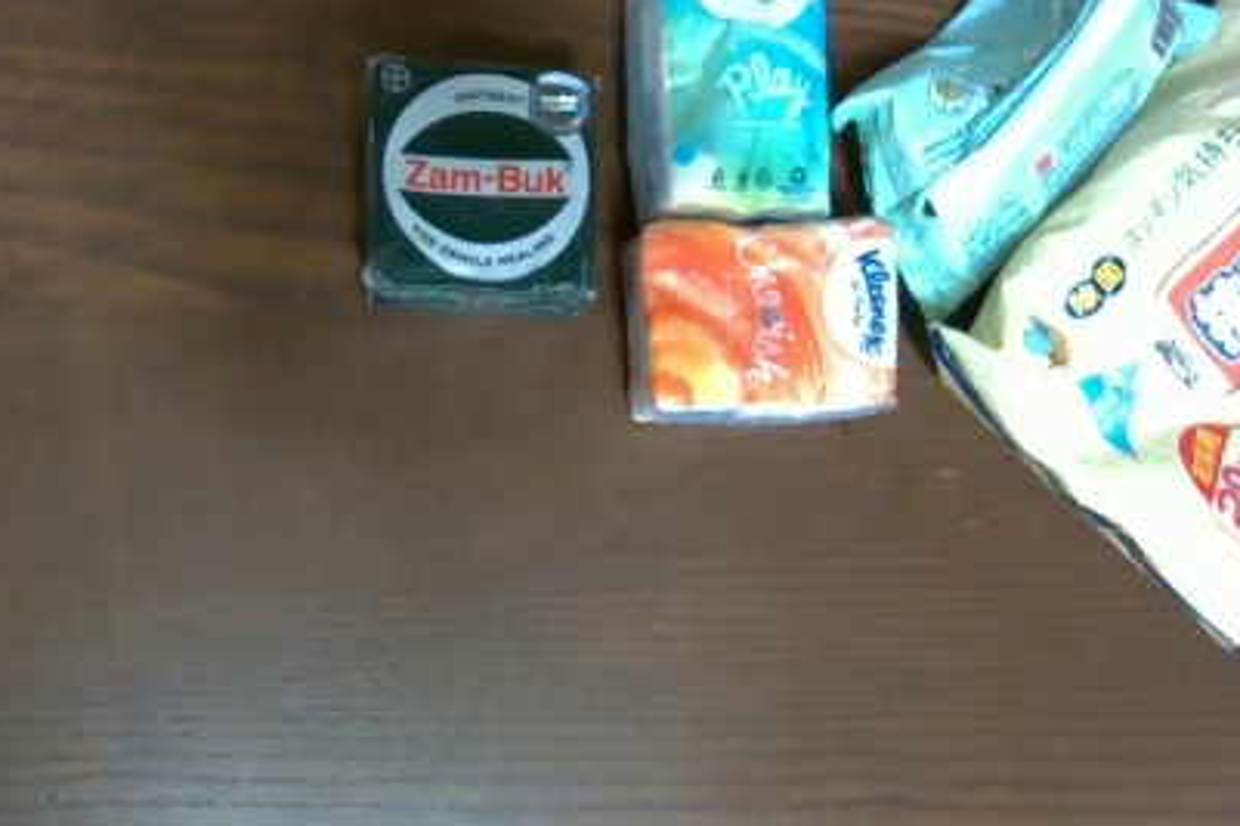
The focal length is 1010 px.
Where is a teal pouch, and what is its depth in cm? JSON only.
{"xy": [1021, 134], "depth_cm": 27.4}
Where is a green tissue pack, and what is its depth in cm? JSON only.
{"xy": [728, 94], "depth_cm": 26.9}
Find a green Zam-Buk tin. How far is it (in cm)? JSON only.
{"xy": [480, 187], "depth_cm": 27.1}
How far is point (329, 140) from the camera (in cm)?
28.8
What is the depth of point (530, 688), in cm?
30.0
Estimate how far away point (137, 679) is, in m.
0.29
